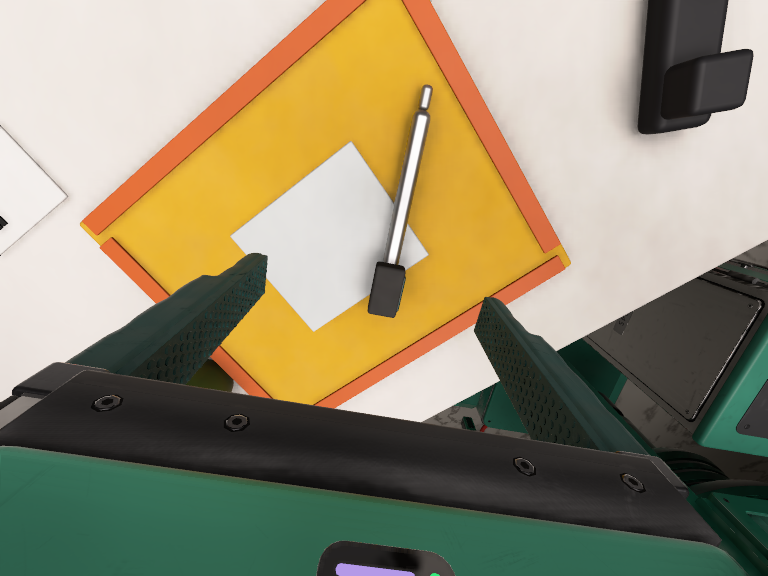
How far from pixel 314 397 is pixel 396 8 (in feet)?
1.278

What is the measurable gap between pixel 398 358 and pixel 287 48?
1.017 feet

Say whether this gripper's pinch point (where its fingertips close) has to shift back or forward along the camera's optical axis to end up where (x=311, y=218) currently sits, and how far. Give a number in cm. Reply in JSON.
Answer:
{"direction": "forward", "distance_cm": 12.8}

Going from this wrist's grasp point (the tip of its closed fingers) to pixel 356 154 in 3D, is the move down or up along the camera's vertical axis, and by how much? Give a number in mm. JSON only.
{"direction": "up", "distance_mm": 125}

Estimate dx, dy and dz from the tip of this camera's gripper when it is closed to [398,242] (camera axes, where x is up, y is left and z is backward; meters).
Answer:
(0.047, -0.019, -0.120)

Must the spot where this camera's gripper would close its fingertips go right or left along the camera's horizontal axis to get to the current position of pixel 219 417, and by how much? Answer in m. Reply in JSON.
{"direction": "left", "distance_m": 0.027}

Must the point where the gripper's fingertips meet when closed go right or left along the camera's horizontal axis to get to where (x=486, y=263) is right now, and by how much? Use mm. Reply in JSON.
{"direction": "right", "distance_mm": 110}

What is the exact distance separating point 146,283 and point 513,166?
38.0 cm

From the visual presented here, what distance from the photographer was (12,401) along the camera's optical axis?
0.074 metres

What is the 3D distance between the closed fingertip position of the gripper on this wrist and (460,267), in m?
0.173

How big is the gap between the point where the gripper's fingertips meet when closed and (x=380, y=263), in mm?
120

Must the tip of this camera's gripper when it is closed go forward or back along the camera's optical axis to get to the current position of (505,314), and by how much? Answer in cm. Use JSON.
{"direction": "back", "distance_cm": 2.3}

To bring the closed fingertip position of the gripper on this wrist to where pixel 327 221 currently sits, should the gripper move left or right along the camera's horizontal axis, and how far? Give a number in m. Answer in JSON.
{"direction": "left", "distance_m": 0.049}

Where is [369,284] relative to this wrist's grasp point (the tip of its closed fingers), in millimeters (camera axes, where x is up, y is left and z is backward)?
(8, 10, -152)

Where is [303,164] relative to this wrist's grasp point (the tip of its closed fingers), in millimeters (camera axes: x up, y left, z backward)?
(118, 69, -114)

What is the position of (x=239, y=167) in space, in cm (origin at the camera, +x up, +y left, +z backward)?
(11.2, 13.4, -32.2)

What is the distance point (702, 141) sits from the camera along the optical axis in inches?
12.76

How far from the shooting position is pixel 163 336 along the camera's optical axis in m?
0.107

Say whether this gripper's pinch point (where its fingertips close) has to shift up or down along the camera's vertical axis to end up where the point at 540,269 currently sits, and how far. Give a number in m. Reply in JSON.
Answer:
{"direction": "up", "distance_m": 0.023}

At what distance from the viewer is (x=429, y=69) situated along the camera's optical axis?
29.6 cm
